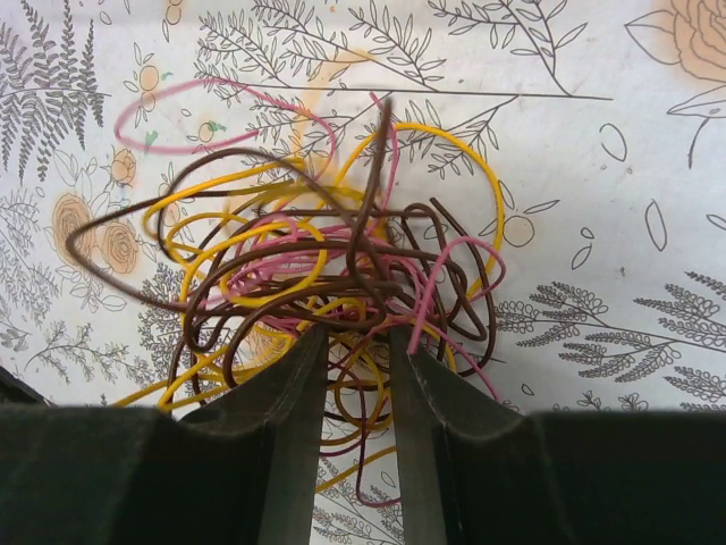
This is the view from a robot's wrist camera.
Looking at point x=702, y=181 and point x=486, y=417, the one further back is point x=702, y=181.
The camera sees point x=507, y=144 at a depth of 0.130 m.
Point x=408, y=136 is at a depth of 0.144 m.
